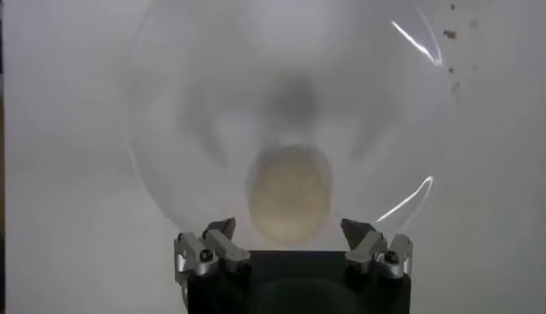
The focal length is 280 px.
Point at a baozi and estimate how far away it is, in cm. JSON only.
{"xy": [288, 194], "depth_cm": 28.3}
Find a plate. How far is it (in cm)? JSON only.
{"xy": [188, 128], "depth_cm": 27.0}
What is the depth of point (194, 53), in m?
0.262
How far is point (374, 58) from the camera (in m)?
0.284
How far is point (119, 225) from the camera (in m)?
0.277
